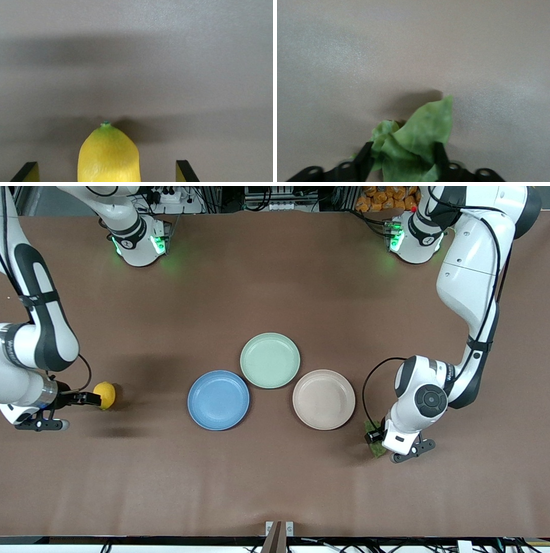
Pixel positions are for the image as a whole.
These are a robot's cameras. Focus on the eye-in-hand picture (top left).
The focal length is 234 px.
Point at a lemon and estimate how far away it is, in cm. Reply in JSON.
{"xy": [109, 172], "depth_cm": 19.3}
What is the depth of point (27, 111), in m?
0.242
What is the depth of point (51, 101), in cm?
23.8
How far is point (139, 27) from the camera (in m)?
0.220
